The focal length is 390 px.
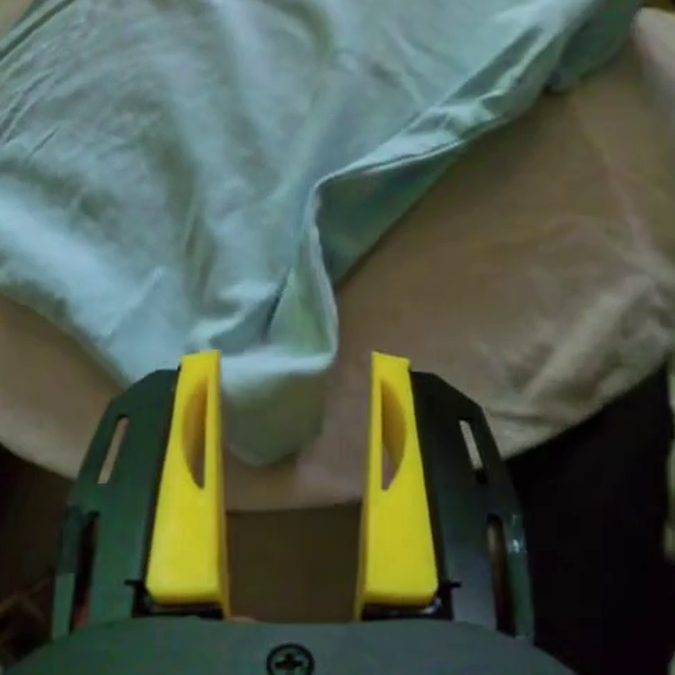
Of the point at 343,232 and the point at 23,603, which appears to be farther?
the point at 23,603

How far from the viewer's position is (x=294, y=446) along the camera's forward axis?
0.597ft

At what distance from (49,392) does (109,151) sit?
152mm

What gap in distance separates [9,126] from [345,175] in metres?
0.267

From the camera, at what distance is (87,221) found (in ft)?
0.645

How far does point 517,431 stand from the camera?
0.597 ft

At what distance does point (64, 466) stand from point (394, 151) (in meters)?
0.255

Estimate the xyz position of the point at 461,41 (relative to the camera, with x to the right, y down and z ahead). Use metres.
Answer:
(0.075, -0.169, 0.185)

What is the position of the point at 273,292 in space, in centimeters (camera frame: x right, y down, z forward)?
(-3.0, -2.1, 18.2)

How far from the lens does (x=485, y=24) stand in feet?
0.609

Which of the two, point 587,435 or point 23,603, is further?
point 23,603

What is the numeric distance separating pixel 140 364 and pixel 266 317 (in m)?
0.068

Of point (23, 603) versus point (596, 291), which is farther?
point (23, 603)

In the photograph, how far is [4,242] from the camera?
0.182 m

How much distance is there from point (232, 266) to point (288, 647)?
0.169 metres

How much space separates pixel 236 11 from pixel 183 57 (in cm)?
4.7

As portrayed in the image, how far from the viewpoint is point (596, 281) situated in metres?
0.180

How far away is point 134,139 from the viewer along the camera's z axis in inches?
7.78

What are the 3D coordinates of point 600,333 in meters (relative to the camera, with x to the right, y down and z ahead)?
(0.134, -0.004, 0.178)

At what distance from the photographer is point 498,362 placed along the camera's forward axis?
0.184 metres

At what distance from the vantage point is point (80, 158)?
20.0 centimetres
